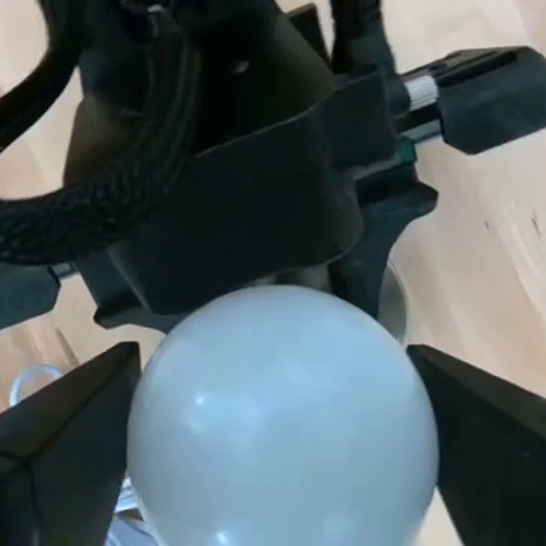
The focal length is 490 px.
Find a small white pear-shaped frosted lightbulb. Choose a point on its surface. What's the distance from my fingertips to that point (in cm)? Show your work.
Where the fingertips would meet: at (279, 360), depth: about 10.9 cm
Small white pear-shaped frosted lightbulb: at (282, 446), depth: about 7.7 cm
Forward = object depth - fingertip depth = 7.7 - 10.9 = -3.2 cm
Right of the fingertips: about -0.2 cm
Down from the fingertips: about 0.8 cm
Total distance = sqrt(forward^2 + right^2 + down^2) = sqrt((-3.2)^2 + (-0.2)^2 + 0.8^2) = 3.3 cm
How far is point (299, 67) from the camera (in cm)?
7.8
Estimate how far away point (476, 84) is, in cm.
12.3
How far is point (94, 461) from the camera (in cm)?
7.7
